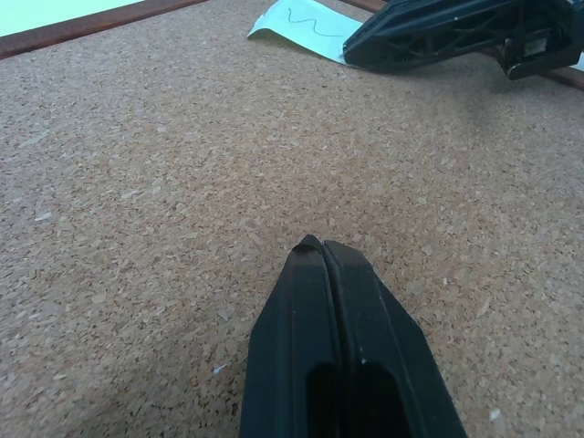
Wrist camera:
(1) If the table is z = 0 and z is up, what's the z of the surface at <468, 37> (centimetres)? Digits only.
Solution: 2.5
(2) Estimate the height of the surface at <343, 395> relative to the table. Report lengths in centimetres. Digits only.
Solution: 2.7
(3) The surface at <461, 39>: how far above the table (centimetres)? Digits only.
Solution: 2.4
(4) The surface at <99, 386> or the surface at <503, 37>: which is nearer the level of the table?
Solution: surface at <99, 386>
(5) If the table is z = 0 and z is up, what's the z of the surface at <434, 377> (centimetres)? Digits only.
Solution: 3.0
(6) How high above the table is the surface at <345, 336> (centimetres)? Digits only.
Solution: 3.0
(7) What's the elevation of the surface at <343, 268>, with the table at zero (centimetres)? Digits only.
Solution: 2.3
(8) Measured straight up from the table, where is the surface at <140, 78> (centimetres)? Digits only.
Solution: 0.0
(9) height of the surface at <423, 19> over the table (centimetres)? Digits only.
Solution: 3.0
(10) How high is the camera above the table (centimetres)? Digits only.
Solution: 9.0
